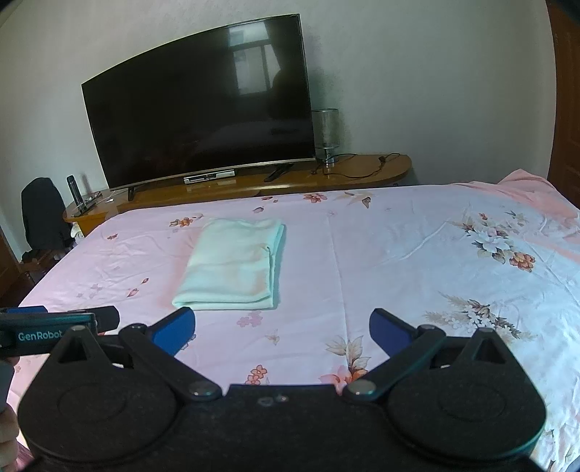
Question: which one closer to camera, point <117, 297> or point <135, 150>?
Answer: Point <117, 297> is closest.

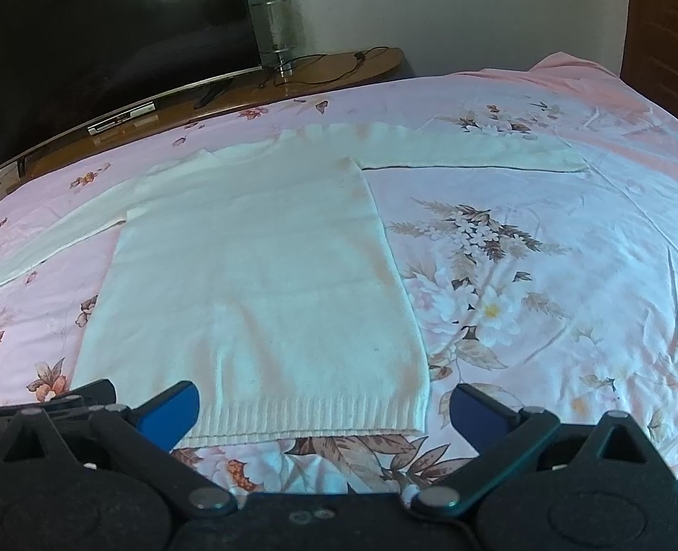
Question: which one closer to camera, point <232, 66> or point <504, 240>?
Answer: Point <504, 240> is closest.

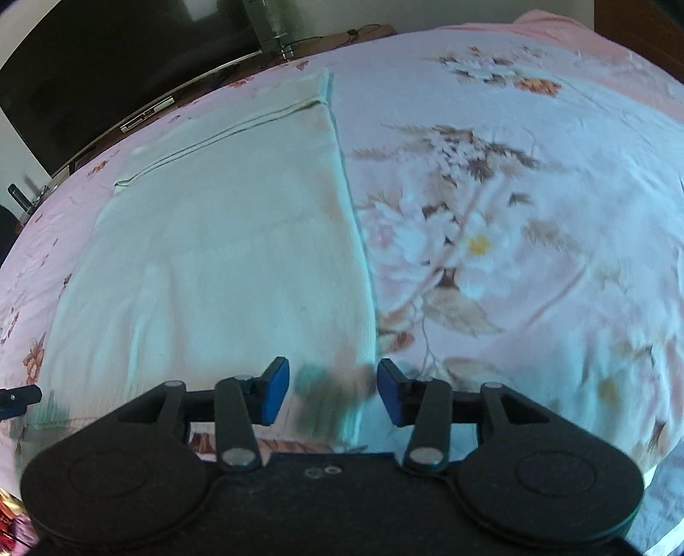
Question: which one closer to camera, point <458, 180> or point <264, 173>?
Answer: Point <458, 180> is closest.

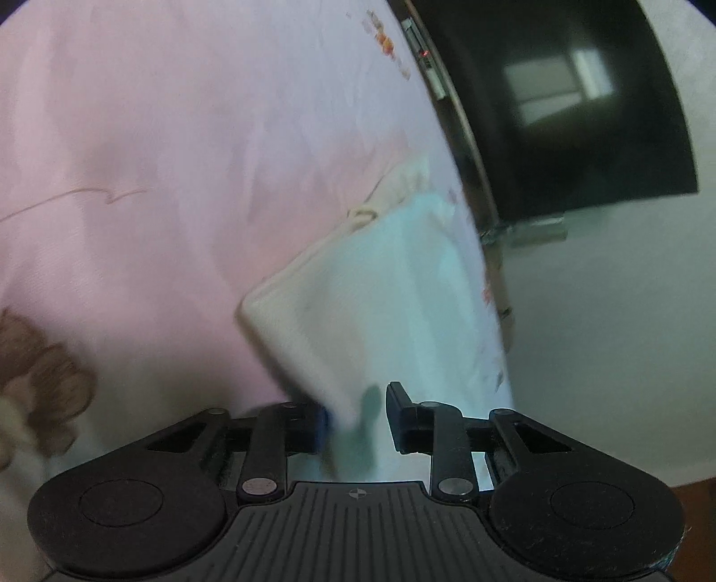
Question: which one closer to camera, point <576, 279> or point <621, 244>?
Answer: Point <621, 244> is closest.

